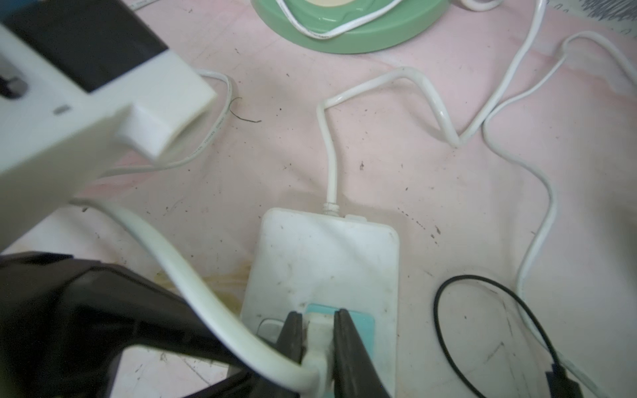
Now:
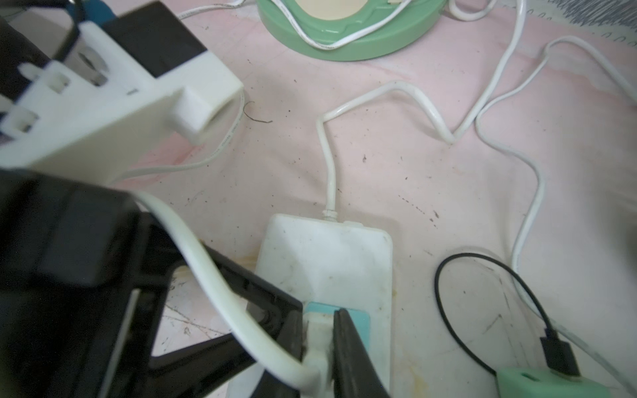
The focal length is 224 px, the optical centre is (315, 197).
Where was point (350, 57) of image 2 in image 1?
[349, 50]
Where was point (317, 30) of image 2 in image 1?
[312, 18]
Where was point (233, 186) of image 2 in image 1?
[217, 194]
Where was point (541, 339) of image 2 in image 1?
[547, 374]
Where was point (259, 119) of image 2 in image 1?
[246, 118]
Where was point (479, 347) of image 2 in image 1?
[479, 378]
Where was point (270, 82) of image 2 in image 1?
[260, 75]
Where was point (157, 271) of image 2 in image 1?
moved
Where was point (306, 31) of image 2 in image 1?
[299, 18]
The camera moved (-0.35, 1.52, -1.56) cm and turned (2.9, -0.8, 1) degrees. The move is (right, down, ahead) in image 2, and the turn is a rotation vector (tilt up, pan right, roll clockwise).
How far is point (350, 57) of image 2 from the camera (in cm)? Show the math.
In image 1: (349, 50)
Lens distortion: small, but non-square pixels can throw off triangulation
Depth: about 21.6 cm
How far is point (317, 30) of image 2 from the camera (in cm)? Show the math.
In image 1: (312, 18)
Lens distortion: small, but non-square pixels can throw off triangulation
Depth: about 20.9 cm
